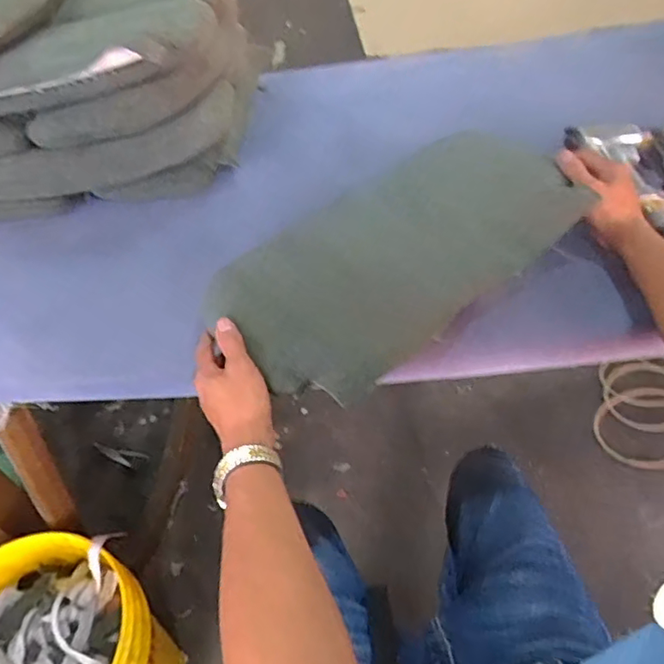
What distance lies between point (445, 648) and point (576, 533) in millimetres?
753

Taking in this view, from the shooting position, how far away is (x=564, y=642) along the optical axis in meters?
0.55

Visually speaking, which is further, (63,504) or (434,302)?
(63,504)

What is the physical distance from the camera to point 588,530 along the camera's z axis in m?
1.16

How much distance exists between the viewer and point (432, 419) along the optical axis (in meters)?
1.33

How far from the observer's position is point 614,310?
56.9cm

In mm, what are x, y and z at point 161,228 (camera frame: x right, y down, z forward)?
(-241, -147, 790)

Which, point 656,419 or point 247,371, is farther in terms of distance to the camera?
point 656,419

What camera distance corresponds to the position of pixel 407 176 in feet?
2.13

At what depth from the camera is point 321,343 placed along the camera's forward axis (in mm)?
522

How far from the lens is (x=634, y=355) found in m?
0.58

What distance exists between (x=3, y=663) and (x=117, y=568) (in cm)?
17.4

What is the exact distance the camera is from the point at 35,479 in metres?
0.84

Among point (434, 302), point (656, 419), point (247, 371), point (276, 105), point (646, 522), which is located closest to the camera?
point (247, 371)

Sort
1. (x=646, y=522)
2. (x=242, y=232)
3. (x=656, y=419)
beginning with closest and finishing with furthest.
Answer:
(x=242, y=232) < (x=646, y=522) < (x=656, y=419)

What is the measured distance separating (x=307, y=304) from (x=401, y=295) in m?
0.10

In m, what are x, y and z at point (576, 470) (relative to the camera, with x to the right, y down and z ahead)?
(0.543, 0.306, 1.234)

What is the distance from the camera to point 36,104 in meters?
0.67

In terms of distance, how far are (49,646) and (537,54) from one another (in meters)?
1.20

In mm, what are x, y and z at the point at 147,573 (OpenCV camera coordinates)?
(-404, 527, 1238)

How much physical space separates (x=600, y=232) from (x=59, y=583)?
91.9cm

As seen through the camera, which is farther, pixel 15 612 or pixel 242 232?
pixel 15 612

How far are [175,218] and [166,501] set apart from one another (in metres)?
0.80
